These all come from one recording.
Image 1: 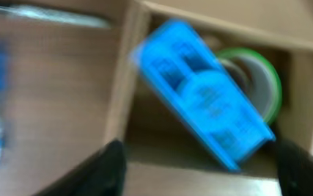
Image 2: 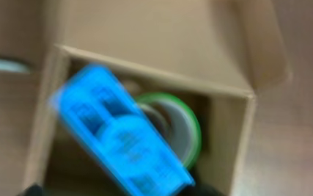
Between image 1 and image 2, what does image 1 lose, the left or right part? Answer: right
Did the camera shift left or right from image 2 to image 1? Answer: left
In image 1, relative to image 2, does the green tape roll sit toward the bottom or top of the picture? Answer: top
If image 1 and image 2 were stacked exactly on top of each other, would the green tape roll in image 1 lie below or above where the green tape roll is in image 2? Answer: above
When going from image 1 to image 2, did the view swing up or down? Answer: up
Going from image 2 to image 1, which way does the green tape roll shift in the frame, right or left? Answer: right
